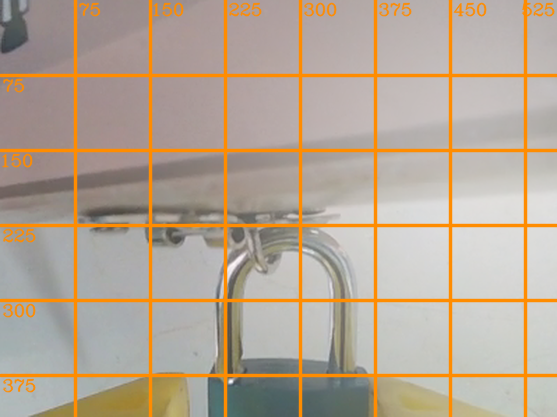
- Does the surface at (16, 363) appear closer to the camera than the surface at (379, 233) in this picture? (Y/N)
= N.
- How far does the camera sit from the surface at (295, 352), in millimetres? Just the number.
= 145
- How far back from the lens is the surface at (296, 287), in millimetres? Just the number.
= 144
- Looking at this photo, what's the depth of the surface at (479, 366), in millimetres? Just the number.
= 116
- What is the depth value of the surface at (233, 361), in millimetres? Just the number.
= 88
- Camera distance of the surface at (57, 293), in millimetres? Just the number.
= 212
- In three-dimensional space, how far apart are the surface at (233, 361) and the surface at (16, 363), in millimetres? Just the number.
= 186
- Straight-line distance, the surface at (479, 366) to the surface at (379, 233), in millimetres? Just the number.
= 36
